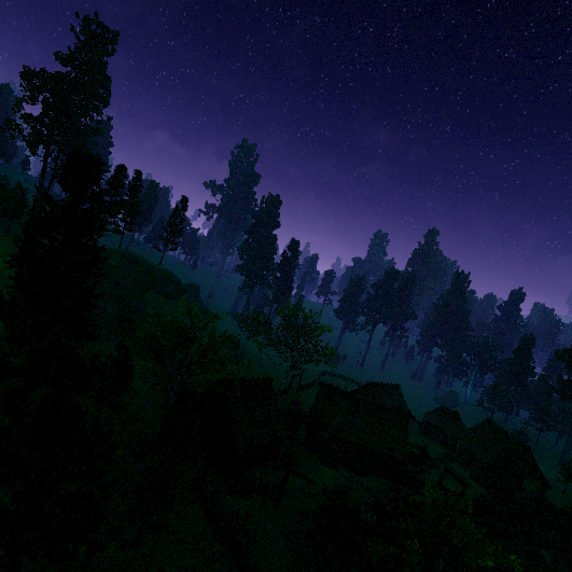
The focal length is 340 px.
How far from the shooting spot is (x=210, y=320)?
102 ft

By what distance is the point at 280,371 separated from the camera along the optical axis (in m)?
75.8

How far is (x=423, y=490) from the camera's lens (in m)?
22.4

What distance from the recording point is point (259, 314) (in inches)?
2971

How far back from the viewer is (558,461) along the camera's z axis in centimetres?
7137

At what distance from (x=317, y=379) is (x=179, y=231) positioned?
45.1m

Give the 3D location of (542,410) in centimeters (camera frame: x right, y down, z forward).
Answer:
(5766, 2833, 7765)

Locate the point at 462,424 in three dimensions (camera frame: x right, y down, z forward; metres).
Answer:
(34.12, 27.04, 66.33)

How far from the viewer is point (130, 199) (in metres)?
69.7

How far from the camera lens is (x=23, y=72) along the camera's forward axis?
59.3 meters

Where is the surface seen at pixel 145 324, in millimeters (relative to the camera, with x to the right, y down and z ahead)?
(-22657, 6387, 55050)

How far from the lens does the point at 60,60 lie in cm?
6883

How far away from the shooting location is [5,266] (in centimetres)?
5034
